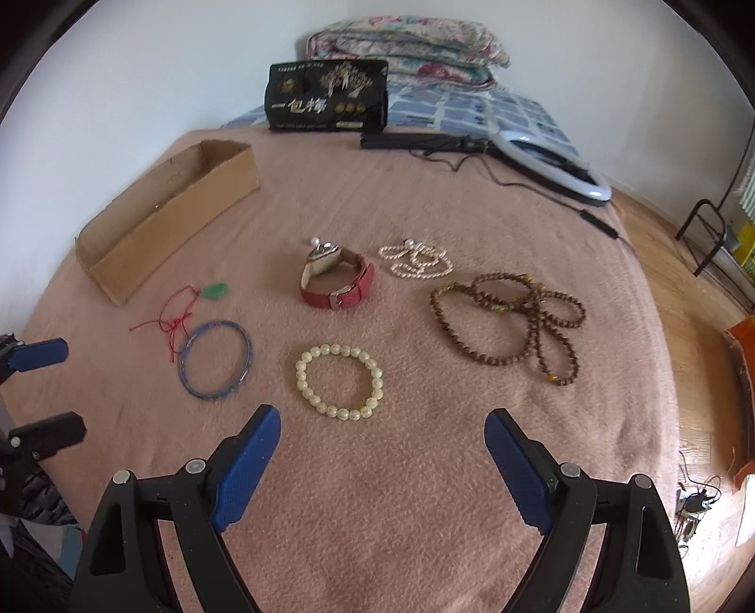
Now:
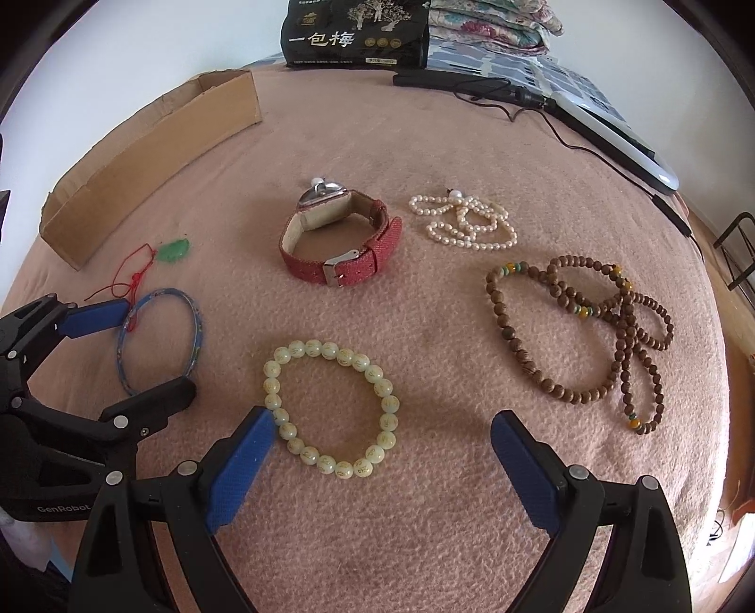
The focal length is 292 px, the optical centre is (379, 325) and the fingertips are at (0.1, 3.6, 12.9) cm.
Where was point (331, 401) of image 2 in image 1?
[341, 375]
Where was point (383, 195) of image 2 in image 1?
[361, 247]
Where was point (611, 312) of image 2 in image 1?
[524, 306]
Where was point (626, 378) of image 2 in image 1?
[538, 348]
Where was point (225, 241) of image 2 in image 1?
[256, 283]
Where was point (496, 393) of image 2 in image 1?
[441, 362]
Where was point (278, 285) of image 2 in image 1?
[299, 311]
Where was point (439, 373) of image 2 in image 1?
[404, 354]
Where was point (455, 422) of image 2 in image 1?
[417, 381]
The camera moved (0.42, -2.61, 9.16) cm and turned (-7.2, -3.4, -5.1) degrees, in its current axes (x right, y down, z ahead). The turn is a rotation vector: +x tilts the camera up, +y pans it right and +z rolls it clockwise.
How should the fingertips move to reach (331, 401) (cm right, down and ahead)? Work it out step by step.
In image 1: (341, 375)
Lens distortion: small
Corrected for the turn = (341, 375) rotated by (7.2, 3.4, 5.1) degrees = (356, 335)
Disparity in y = 335 - 401 = -66 px
Pixels from centre = 335 - 325 = 10 px
Depth = (focal length * move down - pixels from centre * move ahead) / disparity = (292 * (-2.61) - 10 * 9.16) / (-66) = (-762.12 - 91.6) / (-66) = -853.72 / (-66) = 12.9 cm
Right of the camera: about -2.2 cm
Down from the camera: about 3.5 cm
Offset = (right, down, depth) - fingertips = (-2.2, 3.5, 12.9) - (0.1, 3.6, 12.9) = (-2.3, -0.1, 0.0) cm
Would the fingertips close on that exact spot? maybe
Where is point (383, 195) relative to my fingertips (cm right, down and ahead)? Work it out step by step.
In image 1: (361, 247)
Lens distortion: too large to triangulate
Depth by eye: about 18.0 cm
Right of the camera: about 0.2 cm
Down from the camera: about -8.7 cm
Offset = (right, down, depth) - fingertips = (0.2, -8.7, 18.0) - (0.1, 3.6, 12.9) = (0.1, -12.3, 5.1) cm
Would the fingertips close on that exact spot? no
